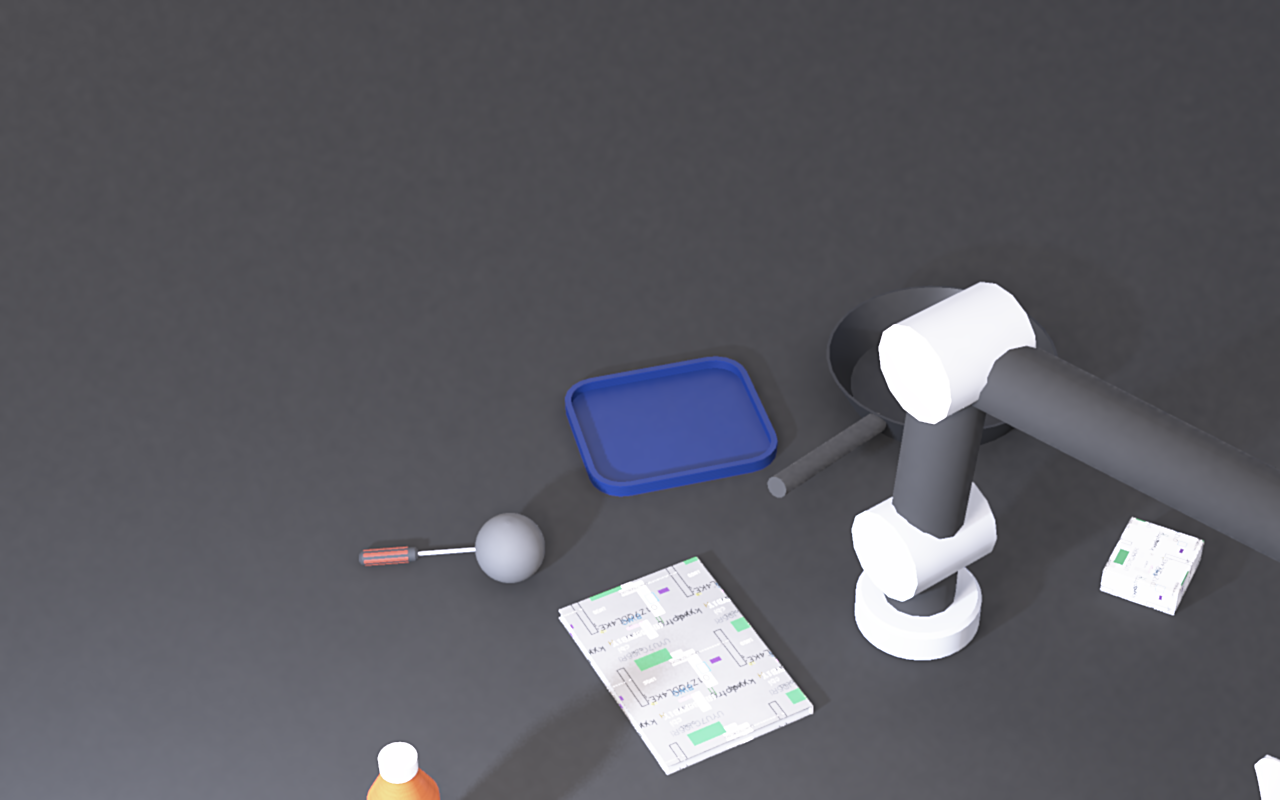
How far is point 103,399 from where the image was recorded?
231.1 cm

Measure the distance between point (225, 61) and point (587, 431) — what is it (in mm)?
886

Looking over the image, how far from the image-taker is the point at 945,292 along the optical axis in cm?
235.4

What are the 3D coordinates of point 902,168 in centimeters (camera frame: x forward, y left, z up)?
(260.6, -31.4, 27.7)

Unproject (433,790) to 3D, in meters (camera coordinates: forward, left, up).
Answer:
(1.744, 0.165, -0.313)

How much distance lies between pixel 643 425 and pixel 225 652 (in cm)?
49.7

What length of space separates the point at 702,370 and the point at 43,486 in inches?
27.21

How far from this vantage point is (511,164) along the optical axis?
8.629ft

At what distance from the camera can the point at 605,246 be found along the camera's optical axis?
2.50 metres

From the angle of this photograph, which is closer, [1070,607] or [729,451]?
[1070,607]

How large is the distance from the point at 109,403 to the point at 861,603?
33.09 inches

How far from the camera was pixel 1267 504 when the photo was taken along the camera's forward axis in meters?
1.77

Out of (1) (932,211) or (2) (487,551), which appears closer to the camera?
(2) (487,551)

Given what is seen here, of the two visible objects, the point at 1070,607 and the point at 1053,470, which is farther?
the point at 1053,470

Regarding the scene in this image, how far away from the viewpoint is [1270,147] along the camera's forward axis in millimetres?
2624

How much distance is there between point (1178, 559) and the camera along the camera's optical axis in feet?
6.74

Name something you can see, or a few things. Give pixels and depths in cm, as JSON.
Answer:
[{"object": "tray", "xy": [669, 426], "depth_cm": 225.3}, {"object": "ball", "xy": [510, 547], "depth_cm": 204.5}]

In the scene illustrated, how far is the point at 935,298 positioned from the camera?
235.6 cm
